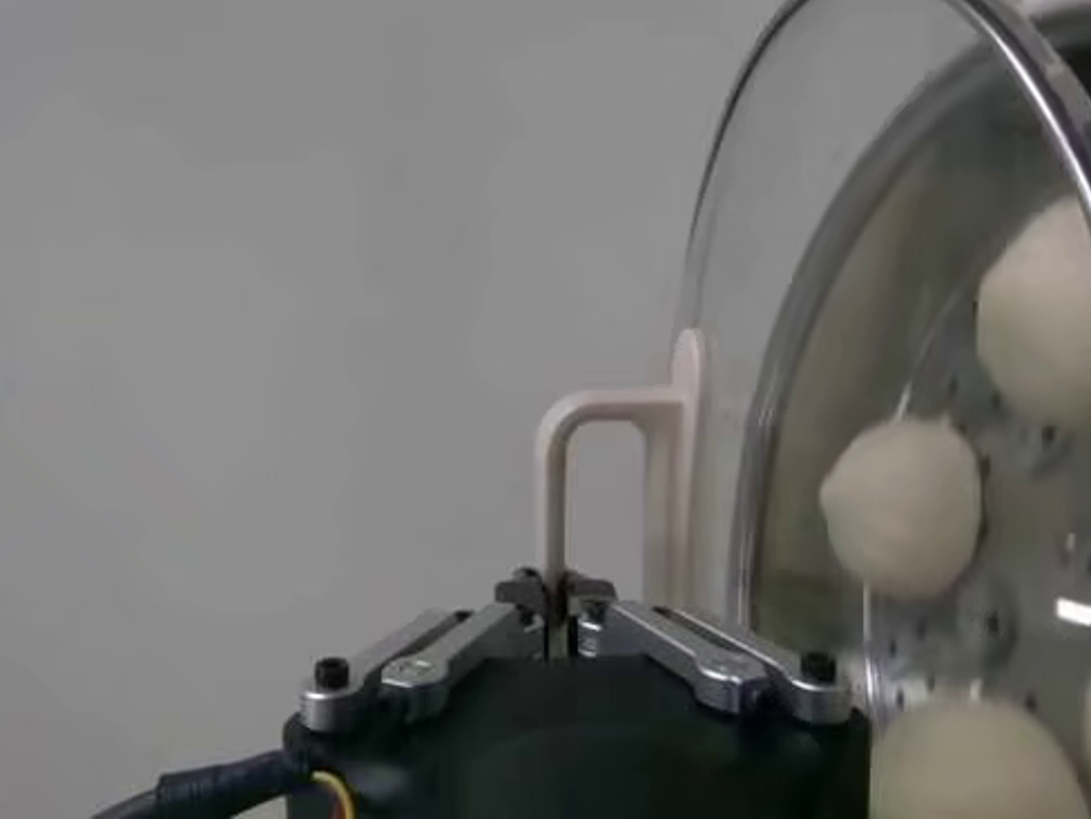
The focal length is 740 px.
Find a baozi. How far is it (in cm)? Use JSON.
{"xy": [902, 494], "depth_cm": 29.7}
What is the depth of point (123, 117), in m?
0.512
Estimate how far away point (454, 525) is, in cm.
57.7
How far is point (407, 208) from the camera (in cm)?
53.3
